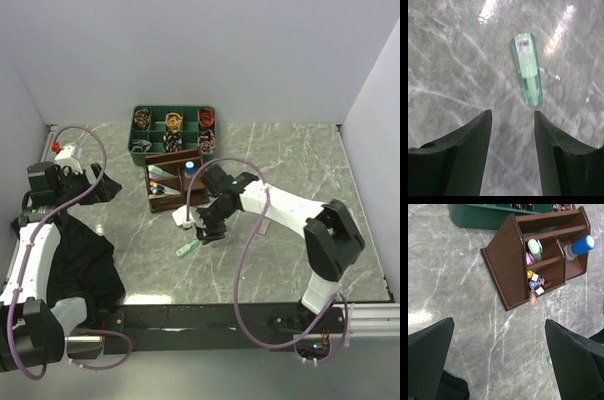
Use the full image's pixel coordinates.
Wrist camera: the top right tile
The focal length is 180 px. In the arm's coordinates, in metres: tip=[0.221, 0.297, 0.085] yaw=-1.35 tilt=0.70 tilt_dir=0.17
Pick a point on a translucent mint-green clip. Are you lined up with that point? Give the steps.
Translucent mint-green clip: pixel (528, 69)
Spot straight below the gripper: (512, 97)
Error right in the image ≈ 0.018 m
Error up in the image ≈ 0.036 m
Image right, in the arm's axes = (cos(yaw), sin(yaw)) = (cos(-1.35), sin(-1.35)) = (0.219, -0.976)
Image up, in the arm's axes = (-sin(yaw), cos(yaw)) = (0.976, 0.219)
Move = error right × image right + error up × image up = 0.018 × (0.219, -0.976) + 0.036 × (0.976, 0.219) = (0.039, -0.010) m
Goal = tip + move = (0.221, 0.297) + (0.039, -0.010) = (0.260, 0.287) m
Distance to move = √(0.039² + (-0.010)²) = 0.040 m
Lined up (within 0.02 m)? 0.040 ≥ 0.02, so no
